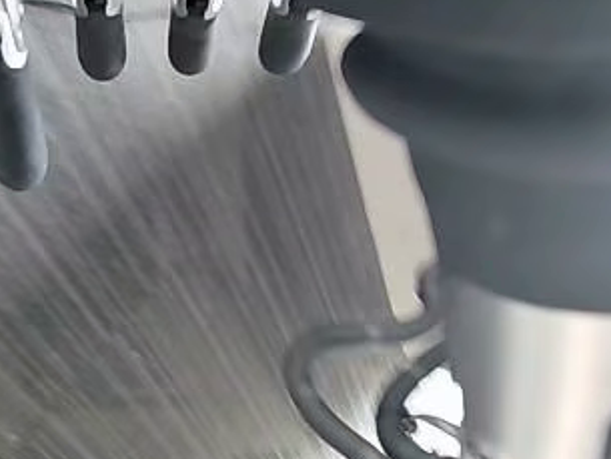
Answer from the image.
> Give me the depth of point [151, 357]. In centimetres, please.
98.9 centimetres
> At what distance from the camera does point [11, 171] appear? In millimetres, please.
125 millimetres
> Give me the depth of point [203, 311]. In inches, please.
42.2 inches
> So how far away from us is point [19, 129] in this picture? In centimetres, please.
12.0 centimetres
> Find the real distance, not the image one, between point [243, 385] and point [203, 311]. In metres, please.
0.218 metres
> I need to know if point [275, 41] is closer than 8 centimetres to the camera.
No
